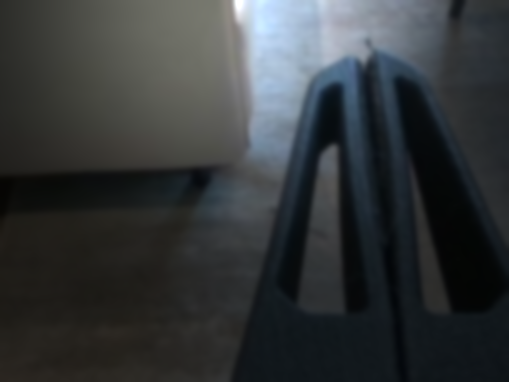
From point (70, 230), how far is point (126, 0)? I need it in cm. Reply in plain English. Looks like 53.2cm.
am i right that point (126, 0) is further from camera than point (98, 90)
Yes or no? No.
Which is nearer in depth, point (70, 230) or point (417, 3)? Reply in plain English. Point (70, 230), by the look of it.
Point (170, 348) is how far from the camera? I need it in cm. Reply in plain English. 117.3cm, roughly.
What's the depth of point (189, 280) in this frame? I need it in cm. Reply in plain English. 123.0cm, roughly.
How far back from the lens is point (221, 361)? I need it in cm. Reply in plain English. It's about 115.4cm away.
